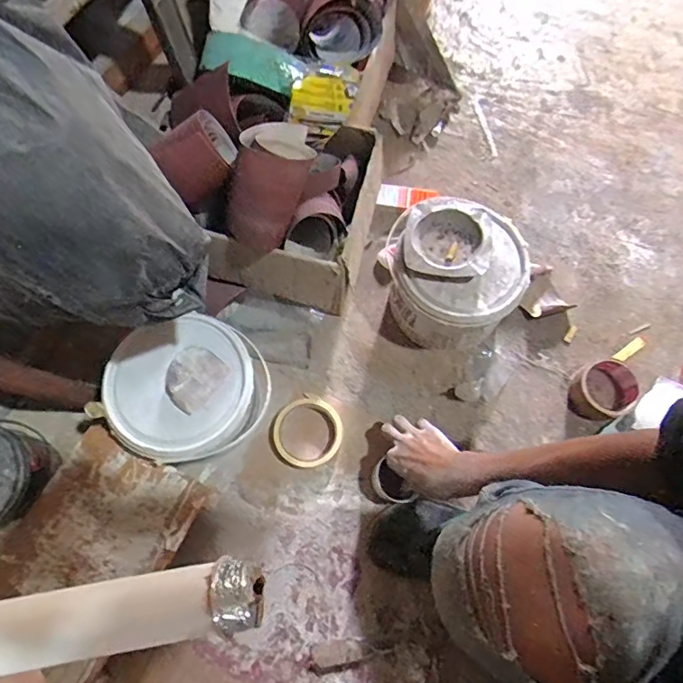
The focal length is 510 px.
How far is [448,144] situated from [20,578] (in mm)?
920

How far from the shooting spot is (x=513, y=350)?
0.805 metres

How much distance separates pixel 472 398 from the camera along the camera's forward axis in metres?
0.773

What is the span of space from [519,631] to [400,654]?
1.582ft

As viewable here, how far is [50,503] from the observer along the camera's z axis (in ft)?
2.019

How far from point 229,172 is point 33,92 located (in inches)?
9.82

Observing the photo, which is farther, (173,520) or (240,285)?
(240,285)

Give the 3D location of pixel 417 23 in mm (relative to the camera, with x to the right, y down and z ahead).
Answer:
(126, -526, 842)

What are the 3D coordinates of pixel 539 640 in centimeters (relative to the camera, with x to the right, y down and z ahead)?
(9.5, 14.3, 24.3)

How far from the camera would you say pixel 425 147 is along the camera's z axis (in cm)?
93.1

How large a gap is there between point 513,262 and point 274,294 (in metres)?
0.337

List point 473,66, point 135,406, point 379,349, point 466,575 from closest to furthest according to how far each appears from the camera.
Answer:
1. point 466,575
2. point 135,406
3. point 379,349
4. point 473,66

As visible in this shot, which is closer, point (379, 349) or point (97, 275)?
point (97, 275)

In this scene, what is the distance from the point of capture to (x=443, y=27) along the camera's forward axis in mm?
1027

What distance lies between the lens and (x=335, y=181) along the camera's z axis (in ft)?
2.330

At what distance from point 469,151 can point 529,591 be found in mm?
854

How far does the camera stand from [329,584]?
0.680m

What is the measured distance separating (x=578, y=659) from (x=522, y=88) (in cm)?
104.8

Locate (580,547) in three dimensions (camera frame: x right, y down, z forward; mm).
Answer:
(119, 102, 253)

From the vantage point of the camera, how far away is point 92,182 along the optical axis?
1.270 ft

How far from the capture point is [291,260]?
2.151 ft

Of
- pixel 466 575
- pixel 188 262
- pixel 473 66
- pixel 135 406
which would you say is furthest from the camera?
pixel 473 66

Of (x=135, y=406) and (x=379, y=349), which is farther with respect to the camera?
(x=379, y=349)
